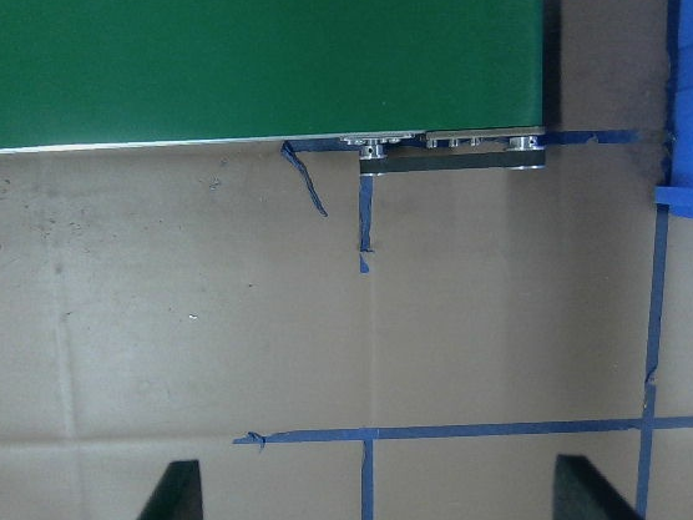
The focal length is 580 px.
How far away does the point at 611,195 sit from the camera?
0.465m

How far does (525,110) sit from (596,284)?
0.573 ft

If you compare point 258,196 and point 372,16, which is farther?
point 258,196

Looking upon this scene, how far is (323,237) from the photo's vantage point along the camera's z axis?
46.0 centimetres

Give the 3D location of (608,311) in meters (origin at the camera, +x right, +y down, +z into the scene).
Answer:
(0.215, 0.042, 0.480)

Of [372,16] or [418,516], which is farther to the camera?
[418,516]

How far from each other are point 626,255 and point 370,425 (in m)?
0.250

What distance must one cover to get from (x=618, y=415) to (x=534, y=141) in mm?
260

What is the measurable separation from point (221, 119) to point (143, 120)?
1.96 inches

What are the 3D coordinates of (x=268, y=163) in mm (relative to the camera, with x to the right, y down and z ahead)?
(-61, -75, 449)

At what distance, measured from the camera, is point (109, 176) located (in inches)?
17.51

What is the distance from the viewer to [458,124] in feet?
1.243

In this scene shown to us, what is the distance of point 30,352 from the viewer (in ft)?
1.519

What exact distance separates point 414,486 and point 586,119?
331 millimetres

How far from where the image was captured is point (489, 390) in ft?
1.594

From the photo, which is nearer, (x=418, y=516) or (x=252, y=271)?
(x=252, y=271)

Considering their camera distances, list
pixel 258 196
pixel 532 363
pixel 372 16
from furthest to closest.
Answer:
1. pixel 532 363
2. pixel 258 196
3. pixel 372 16

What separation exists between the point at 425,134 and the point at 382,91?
0.129 ft

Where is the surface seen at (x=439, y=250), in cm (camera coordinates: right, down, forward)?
(7.4, -0.8, 46.6)

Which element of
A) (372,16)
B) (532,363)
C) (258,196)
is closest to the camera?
(372,16)

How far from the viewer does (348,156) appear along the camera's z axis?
45.1 cm

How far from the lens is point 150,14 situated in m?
0.364

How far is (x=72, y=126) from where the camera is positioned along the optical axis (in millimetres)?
370
